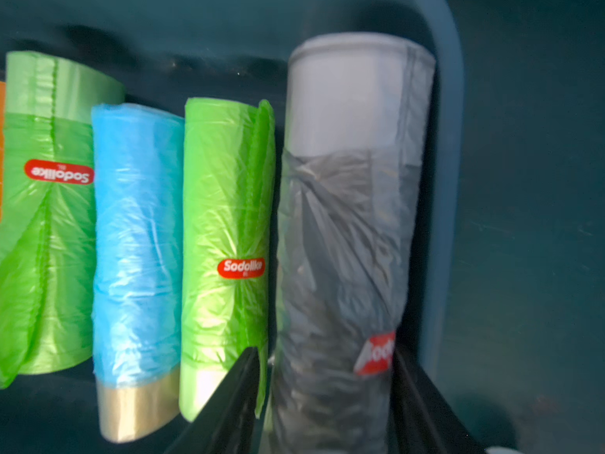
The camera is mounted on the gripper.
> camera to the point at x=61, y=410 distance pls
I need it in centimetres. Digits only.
17.5
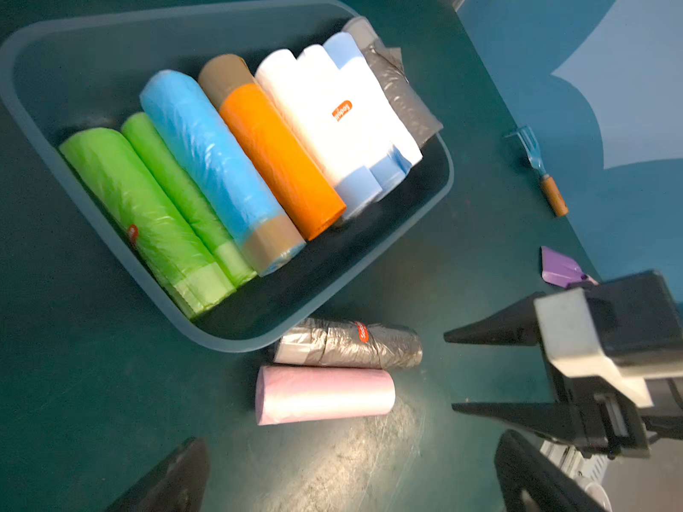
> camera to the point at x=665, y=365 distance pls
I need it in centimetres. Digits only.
10.3
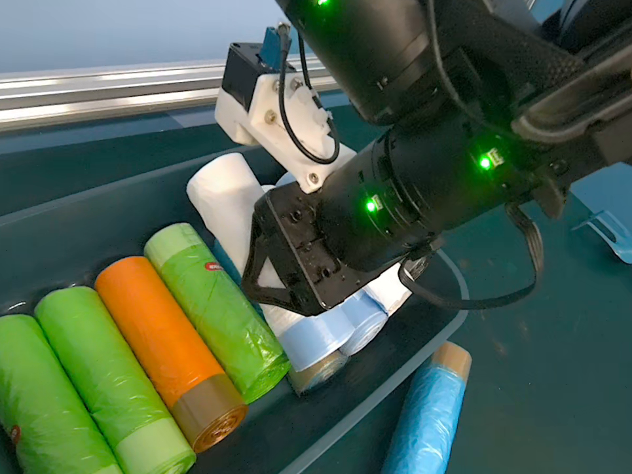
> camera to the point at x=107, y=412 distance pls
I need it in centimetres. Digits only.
28.4
